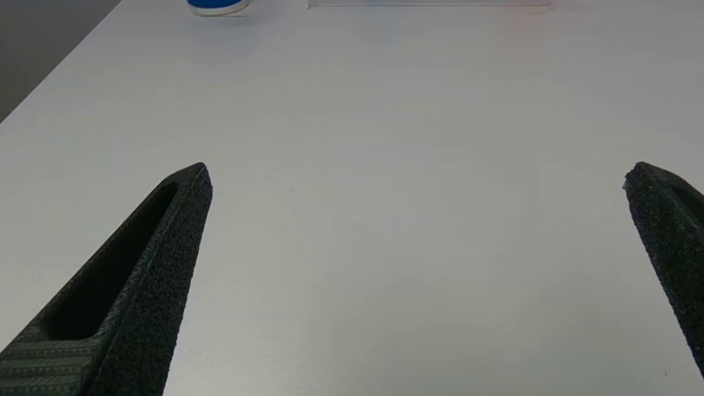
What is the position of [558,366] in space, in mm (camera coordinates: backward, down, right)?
(-225, 73, 90)

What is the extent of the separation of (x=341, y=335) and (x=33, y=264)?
173 millimetres

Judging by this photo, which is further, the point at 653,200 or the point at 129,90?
the point at 129,90

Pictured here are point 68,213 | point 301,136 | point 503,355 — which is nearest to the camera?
point 503,355

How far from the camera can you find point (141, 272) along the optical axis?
0.287 feet

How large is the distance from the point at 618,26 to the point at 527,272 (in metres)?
0.322

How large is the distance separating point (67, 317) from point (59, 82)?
41.8 cm

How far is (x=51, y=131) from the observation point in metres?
0.380

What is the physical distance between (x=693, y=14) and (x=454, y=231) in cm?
38.2

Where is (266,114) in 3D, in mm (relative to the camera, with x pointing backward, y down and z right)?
(-383, -61, -61)

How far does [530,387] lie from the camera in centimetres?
21.9

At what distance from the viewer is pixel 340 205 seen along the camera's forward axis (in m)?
0.308

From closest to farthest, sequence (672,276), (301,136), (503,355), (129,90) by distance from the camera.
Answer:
(672,276) → (503,355) → (301,136) → (129,90)

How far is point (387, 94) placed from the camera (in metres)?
0.395

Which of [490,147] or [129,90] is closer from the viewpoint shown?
[490,147]

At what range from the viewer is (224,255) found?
0.932 feet

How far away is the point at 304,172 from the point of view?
1.088 ft

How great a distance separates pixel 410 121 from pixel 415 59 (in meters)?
0.093

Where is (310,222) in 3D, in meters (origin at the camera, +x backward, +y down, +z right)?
(-0.299, 0.014, -0.023)

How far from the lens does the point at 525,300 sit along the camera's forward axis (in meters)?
0.252

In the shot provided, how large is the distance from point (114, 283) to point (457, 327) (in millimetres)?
185

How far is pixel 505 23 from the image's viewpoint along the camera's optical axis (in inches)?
18.88

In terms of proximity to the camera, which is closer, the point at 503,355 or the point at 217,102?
the point at 503,355
